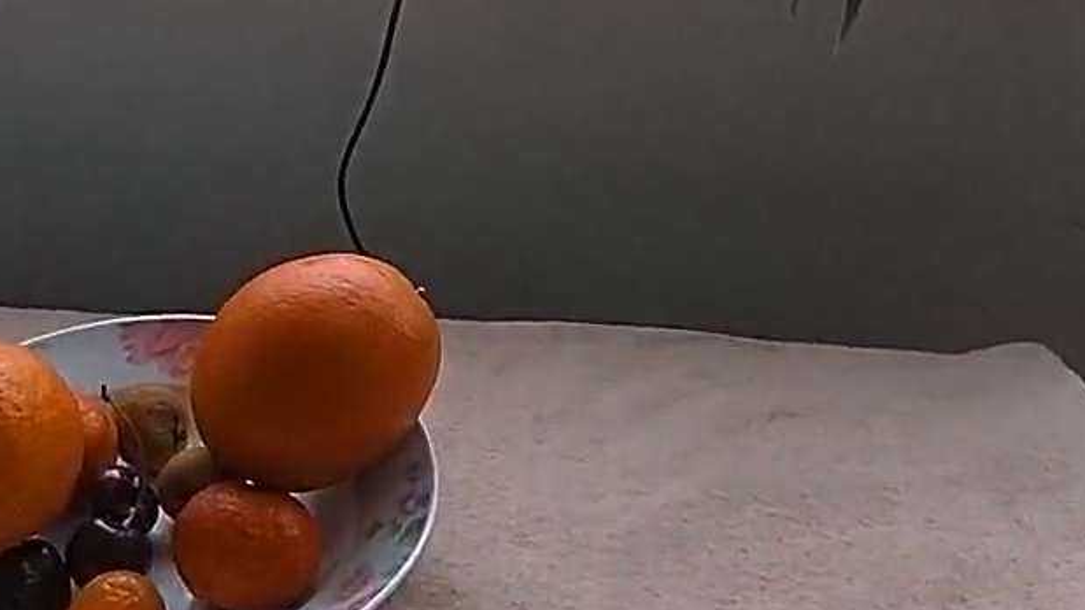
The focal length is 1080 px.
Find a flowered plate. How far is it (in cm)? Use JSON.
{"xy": [375, 523], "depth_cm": 30.7}
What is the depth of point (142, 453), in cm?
33.5
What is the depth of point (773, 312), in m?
0.593
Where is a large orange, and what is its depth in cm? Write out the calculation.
Location: (318, 363)
Opposite edges: (207, 444), (420, 295)
Size in the image = √((420 − 207)² + (444 − 295)²) = 260 px
Physical size ≈ 7.4 cm
Distance = focal length × physical size ÷ size in the image = 1080 × 7.4 ÷ 260 = 30.7 cm
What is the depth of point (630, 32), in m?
0.520
